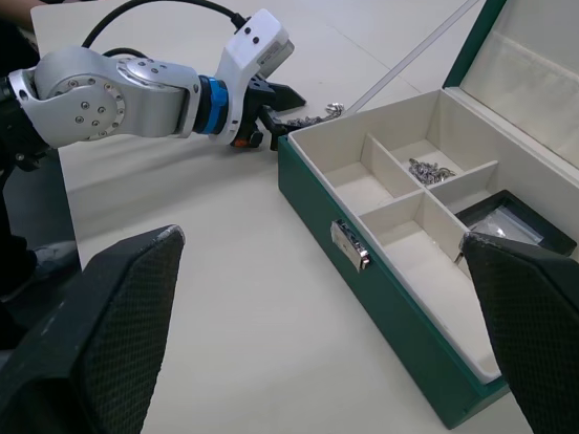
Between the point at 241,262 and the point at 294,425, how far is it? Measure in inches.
Looks like 4.8 inches.

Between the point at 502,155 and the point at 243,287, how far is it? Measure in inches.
Looks like 9.3 inches.

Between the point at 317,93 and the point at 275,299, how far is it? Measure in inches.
Looks like 10.7 inches.

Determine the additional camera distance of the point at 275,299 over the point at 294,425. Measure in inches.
2.2 inches.

